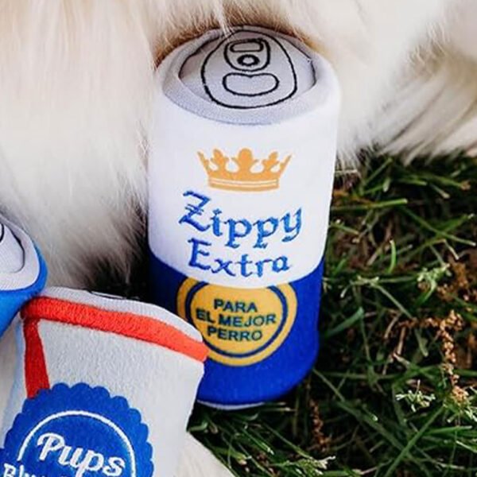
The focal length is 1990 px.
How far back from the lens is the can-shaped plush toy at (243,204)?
approximately 64.9cm

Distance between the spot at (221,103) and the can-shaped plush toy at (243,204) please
approximately 3.5cm

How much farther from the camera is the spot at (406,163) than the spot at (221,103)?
approximately 17.6cm

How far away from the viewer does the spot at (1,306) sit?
approximately 64.1cm

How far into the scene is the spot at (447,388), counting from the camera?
approximately 72.2cm

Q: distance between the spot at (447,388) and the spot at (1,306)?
approximately 17.6cm

